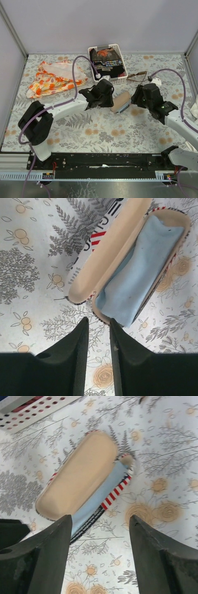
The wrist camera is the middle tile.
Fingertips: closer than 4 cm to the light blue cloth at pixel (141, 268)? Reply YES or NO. NO.
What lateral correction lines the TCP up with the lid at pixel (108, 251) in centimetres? 0.8 right
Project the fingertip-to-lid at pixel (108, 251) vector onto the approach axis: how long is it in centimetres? 7.3
